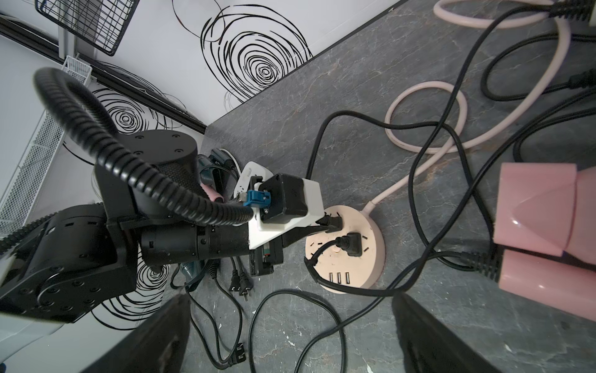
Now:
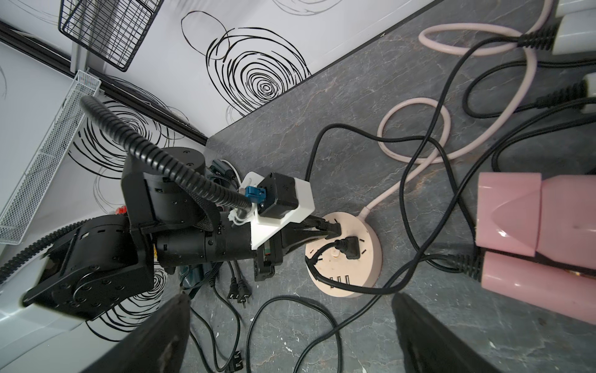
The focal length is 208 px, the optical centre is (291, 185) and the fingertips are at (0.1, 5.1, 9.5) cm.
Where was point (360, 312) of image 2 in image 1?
[366, 310]
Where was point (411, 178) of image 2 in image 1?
[423, 170]
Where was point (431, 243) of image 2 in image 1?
[441, 238]
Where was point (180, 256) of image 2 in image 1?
[169, 254]
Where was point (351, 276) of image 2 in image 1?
[352, 273]
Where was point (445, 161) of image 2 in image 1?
[460, 150]
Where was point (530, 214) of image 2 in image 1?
[562, 211]
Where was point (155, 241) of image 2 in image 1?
[139, 237]
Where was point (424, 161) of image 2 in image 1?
[438, 151]
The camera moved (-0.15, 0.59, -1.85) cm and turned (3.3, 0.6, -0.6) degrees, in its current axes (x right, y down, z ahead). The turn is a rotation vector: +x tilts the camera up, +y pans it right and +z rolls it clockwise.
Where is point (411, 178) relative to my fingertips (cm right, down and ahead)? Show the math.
Match in image 1: (423, 170)
Lens distortion: small
Corrected for the turn = (423, 170) rotated by (-3.3, -0.6, 0.6) degrees = (420, 183)
Disparity in x = 420 - 411 = 9 px, too small to triangulate
Depth by eye ≈ 27.8 cm
Right of the camera = (x - centre x) × depth / focal length = (411 - 291) × 27.8 / 208 = 16.0 cm
Down from the camera = (y - centre y) × depth / focal length = (178 - 185) × 27.8 / 208 = -0.9 cm
From the fingertips = (right, down, depth) - fingertips = (16.0, -0.9, 27.8) - (0.1, 5.1, 9.5) = (15.9, -6.0, 18.3) cm
Between the fingers? no
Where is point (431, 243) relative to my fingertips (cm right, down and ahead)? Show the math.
Match in image 1: (441, 238)
Lens distortion: small
Corrected for the turn = (441, 238) rotated by (-3.3, -0.6, 0.6) degrees = (440, 252)
Disparity in x = 440 - 431 = 9 px, too small to triangulate
Depth by eye ≈ 24.2 cm
Right of the camera ≈ 16.2 cm
Down from the camera ≈ 6.2 cm
From the fingertips = (right, down, depth) - fingertips = (16.2, 6.2, 24.2) - (0.1, 5.1, 9.5) = (16.1, 1.1, 14.7) cm
Between the fingers? no
